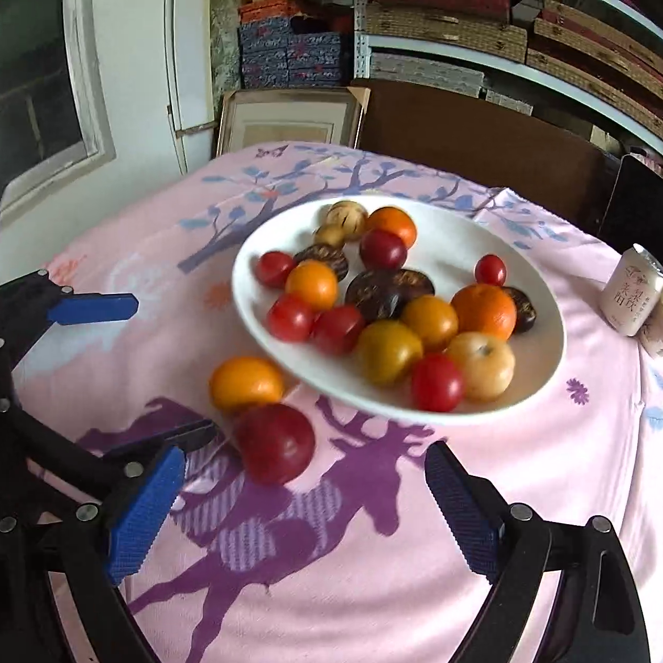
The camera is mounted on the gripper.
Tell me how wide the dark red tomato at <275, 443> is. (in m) 0.036 meters
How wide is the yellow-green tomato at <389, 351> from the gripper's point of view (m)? 0.036 meters
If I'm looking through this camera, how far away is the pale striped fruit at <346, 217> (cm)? 26.5 centimeters
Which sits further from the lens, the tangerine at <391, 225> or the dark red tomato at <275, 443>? the tangerine
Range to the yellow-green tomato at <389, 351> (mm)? 162 millimeters
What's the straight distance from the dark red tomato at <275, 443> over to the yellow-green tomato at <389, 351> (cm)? 7.3 centimeters
